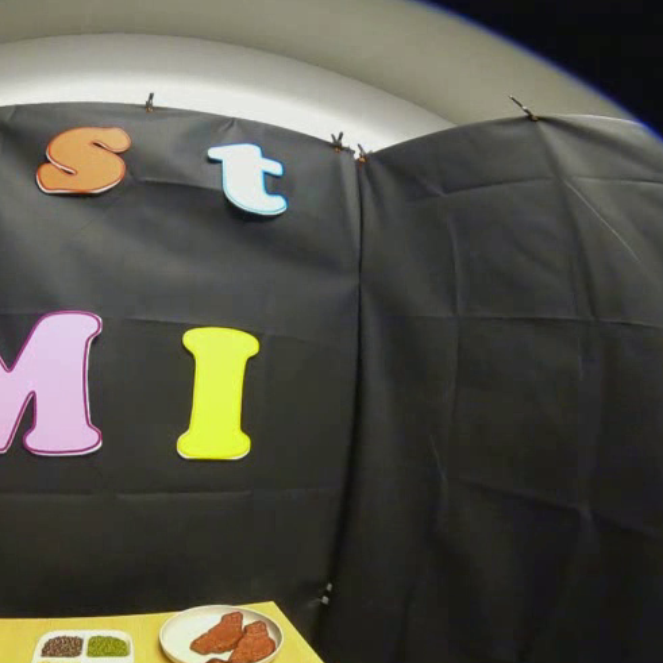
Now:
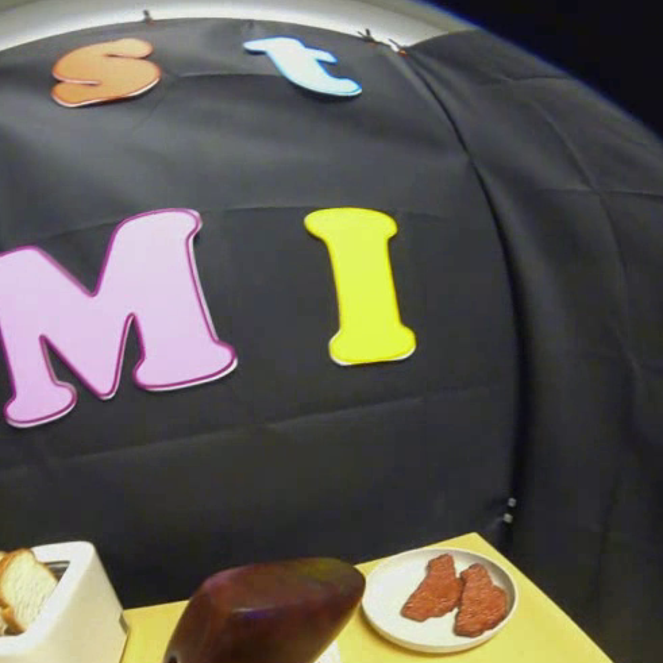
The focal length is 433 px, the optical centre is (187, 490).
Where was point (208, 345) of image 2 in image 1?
[83, 427]
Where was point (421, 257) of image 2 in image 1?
[275, 374]
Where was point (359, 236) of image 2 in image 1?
[224, 354]
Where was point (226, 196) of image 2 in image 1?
[129, 306]
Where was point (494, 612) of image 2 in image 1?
[260, 654]
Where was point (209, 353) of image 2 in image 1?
[82, 433]
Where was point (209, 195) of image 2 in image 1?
[117, 303]
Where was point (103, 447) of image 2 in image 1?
out of view
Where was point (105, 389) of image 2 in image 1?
[1, 445]
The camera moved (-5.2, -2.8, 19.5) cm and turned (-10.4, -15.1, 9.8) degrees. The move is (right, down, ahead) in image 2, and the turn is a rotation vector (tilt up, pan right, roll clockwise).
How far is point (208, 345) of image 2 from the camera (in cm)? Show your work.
Match in image 1: (83, 427)
Lens distortion: too large to triangulate
Depth by eye ≈ 59.7 cm
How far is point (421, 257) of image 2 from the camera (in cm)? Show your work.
Match in image 1: (275, 374)
Lens distortion: too large to triangulate
Depth by eye ≈ 57.0 cm
